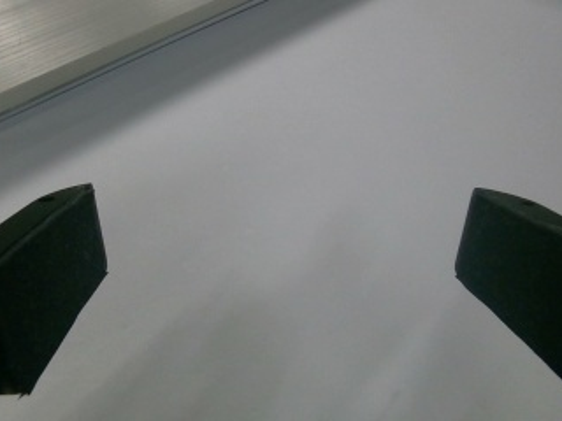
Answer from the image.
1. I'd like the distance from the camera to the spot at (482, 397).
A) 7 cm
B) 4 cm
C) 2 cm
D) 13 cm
D
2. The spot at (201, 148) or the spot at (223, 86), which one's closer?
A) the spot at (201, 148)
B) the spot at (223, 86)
A
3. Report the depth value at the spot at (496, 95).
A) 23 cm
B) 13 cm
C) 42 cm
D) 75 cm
A
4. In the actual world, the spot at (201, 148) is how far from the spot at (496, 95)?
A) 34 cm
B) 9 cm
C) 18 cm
C
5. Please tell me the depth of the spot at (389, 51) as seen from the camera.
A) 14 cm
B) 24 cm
B
